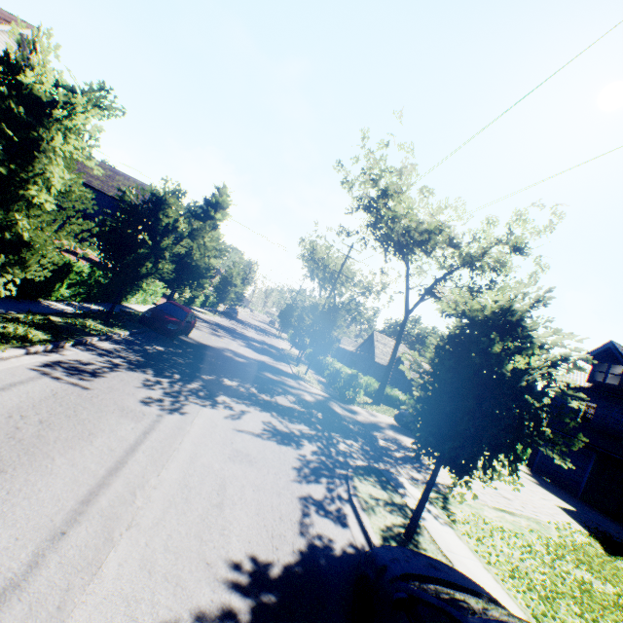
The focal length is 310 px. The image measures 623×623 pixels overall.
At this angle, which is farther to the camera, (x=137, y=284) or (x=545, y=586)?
(x=137, y=284)

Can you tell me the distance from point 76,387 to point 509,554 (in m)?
12.1

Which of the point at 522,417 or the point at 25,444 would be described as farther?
the point at 522,417

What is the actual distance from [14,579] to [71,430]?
2.98 metres

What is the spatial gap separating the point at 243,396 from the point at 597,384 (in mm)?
24253

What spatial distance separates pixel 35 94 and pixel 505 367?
10132 mm

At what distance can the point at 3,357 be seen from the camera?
7.00 meters

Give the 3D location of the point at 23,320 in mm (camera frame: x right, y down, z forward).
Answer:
(-8643, 278, 9359)

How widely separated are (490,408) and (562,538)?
1000 cm

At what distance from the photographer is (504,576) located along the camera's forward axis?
761 centimetres

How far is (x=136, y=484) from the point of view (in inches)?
200

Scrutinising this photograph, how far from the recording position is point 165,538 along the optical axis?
170 inches

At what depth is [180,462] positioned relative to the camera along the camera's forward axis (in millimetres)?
6176

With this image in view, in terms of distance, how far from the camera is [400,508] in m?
8.48

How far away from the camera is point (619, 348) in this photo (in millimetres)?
20984

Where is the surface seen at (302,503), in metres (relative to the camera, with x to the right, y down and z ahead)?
(-0.20, 4.16, 6.75)

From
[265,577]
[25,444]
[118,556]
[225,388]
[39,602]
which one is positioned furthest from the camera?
[225,388]

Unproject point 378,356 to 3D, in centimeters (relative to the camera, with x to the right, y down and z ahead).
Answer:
(966, 656, 4512)

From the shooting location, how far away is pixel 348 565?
5.51m

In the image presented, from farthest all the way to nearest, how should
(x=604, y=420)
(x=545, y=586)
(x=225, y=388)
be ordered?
(x=604, y=420) > (x=225, y=388) > (x=545, y=586)

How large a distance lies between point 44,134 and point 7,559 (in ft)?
22.4

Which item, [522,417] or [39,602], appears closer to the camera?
[39,602]

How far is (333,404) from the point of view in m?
18.5
